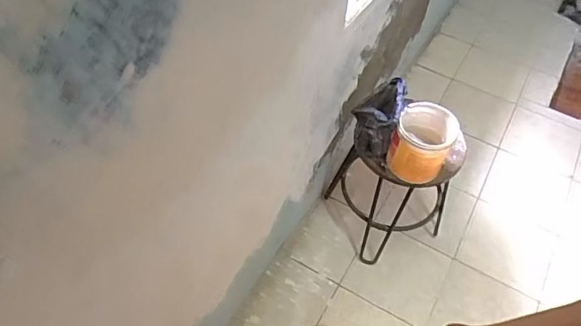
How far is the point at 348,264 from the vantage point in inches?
66.00

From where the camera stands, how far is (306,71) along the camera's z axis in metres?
1.131

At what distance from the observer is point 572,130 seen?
2.164 metres

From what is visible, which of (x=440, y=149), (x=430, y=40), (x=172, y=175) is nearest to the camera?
(x=172, y=175)

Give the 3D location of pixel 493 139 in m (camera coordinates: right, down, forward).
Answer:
(0.851, -0.099, 2.066)

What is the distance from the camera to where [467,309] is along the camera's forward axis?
1.573 m

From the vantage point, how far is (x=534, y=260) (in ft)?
5.753

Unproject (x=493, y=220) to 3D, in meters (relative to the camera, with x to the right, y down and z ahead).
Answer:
(0.758, 0.215, 1.847)

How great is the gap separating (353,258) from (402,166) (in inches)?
20.48

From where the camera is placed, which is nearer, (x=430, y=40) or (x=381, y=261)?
(x=381, y=261)

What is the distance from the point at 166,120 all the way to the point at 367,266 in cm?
107.5

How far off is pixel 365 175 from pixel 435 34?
1073 mm

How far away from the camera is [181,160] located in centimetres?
91.7

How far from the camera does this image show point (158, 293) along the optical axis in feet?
3.165

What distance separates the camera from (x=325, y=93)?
132.4cm

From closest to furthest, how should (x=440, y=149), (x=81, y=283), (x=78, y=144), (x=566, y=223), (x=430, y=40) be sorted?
(x=78, y=144) < (x=81, y=283) < (x=440, y=149) < (x=566, y=223) < (x=430, y=40)

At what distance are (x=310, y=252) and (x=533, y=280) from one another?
2.510 feet

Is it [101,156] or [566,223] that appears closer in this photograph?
[101,156]

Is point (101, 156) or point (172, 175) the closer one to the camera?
point (101, 156)

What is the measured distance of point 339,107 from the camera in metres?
1.510

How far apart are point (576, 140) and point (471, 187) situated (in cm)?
57.3

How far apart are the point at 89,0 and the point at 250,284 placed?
1204 mm

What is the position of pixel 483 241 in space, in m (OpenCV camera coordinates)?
(0.697, 0.283, 1.780)
